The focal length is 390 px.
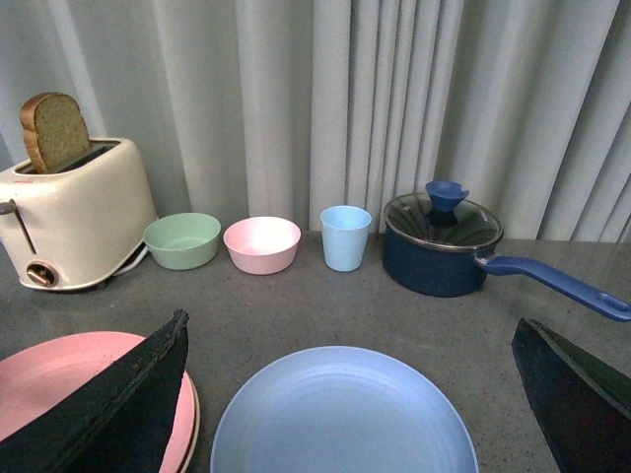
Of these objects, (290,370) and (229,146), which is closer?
(290,370)

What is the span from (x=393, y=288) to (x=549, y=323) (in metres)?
0.205

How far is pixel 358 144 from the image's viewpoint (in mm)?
609

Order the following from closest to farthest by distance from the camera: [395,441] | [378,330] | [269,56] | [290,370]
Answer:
[395,441] → [290,370] → [378,330] → [269,56]

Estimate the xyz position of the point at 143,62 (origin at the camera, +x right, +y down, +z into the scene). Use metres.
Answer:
(-0.260, -0.270, 0.587)

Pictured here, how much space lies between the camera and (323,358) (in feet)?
1.390

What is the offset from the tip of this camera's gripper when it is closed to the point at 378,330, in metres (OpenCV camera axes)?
(0.070, 0.090, 0.393)

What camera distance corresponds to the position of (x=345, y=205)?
0.681m

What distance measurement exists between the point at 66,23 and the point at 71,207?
258 mm

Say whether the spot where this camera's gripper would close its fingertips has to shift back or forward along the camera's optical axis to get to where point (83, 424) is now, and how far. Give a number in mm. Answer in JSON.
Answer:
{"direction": "back", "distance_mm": 37}

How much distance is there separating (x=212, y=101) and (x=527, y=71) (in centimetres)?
47.0

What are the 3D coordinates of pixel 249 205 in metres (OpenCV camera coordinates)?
(-0.114, -0.062, 0.678)

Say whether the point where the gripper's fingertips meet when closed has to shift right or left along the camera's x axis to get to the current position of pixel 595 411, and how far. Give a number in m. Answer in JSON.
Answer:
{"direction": "right", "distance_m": 0.046}

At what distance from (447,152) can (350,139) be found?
165 mm

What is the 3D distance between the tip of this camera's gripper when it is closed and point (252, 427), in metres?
0.310

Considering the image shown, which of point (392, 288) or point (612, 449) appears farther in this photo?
point (392, 288)

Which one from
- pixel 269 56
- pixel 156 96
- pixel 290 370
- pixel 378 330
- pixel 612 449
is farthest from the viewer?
pixel 156 96

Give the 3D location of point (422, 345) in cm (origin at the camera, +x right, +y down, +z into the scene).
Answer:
(12.9, 12.6, 47.3)

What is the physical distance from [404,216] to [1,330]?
547mm

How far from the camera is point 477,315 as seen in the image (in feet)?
1.703

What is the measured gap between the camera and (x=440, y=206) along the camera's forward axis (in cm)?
55.4

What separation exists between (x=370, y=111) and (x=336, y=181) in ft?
0.408

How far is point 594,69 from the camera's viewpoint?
0.527 meters

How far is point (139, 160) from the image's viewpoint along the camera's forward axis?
0.618 metres

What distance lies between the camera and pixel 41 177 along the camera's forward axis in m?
0.476

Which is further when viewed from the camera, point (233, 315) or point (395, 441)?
point (233, 315)

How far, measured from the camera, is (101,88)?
576mm
